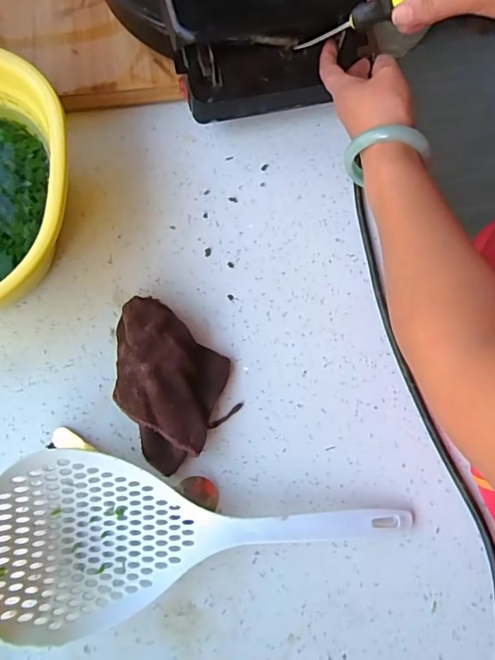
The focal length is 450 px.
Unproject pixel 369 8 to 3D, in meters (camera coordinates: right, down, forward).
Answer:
(0.097, -0.257, 0.360)

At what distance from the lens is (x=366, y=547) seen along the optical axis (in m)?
0.389

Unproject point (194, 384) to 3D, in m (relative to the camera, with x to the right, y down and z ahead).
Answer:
(-0.047, 0.048, 0.397)

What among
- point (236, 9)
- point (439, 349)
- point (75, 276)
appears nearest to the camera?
point (439, 349)

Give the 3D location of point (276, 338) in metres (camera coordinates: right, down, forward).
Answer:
(0.028, 0.008, 0.437)

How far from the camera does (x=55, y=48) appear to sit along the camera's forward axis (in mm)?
485

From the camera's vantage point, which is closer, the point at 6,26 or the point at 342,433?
the point at 342,433

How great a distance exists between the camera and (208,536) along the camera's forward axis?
36.6 cm

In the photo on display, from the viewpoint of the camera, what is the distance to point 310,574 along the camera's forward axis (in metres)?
0.388

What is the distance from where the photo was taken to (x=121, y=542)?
15.04 inches

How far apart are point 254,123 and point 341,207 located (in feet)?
0.452

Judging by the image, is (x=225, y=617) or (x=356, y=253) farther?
(x=356, y=253)

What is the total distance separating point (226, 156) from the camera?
19.27 inches

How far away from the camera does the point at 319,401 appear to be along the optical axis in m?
0.421

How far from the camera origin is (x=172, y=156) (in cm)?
48.8

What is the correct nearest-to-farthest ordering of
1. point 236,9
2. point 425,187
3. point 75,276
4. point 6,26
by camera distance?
point 425,187
point 236,9
point 75,276
point 6,26

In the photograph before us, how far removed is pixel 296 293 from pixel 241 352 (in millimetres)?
82

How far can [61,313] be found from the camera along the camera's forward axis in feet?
1.436

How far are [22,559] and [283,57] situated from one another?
19.64 inches

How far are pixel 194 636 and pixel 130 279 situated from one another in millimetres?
320

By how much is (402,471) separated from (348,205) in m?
0.270

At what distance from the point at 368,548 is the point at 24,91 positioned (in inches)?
19.93
